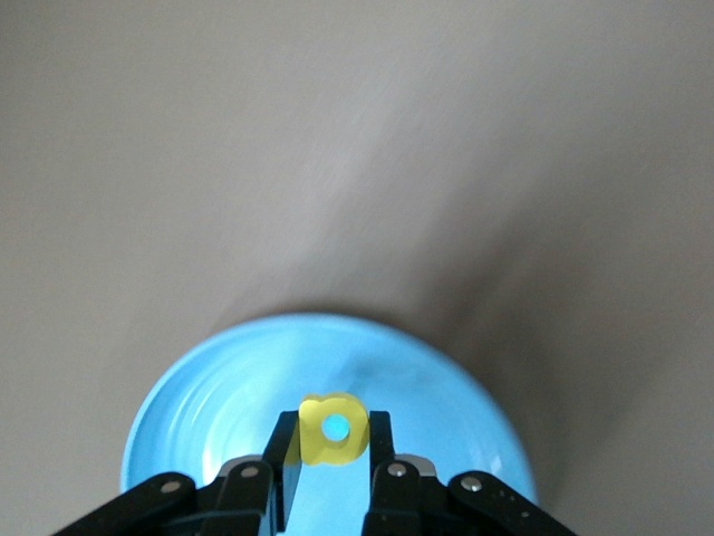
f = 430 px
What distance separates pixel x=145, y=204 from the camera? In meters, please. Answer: In this image, the depth of pixel x=145, y=204 is roughly 0.217 meters.
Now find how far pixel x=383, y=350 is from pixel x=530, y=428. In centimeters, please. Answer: From pixel x=530, y=428 to pixel x=383, y=350 it is 8.4 centimeters.
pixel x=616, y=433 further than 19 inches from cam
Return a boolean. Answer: False
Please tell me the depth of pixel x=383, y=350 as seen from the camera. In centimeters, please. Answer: The distance from the camera to pixel x=383, y=350 is 19.7 centimeters.
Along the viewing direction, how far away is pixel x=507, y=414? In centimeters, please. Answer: In camera coordinates, pixel x=507, y=414 has a depth of 20.9 centimeters.
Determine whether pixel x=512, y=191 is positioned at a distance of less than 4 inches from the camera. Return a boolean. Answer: False
